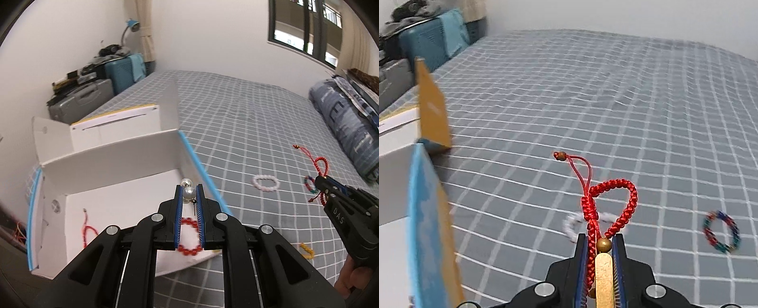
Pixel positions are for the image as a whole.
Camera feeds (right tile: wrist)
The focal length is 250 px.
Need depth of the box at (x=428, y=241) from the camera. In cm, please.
Around 21.4 centimeters.
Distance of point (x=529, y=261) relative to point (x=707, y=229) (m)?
Around 0.240 meters.
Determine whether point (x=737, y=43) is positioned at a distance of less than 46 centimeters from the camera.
No.
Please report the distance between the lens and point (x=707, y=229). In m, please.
Around 0.289 meters.
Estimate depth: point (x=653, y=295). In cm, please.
Around 6.4 centimeters.
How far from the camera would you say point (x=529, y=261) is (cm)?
Around 27.7 centimeters.
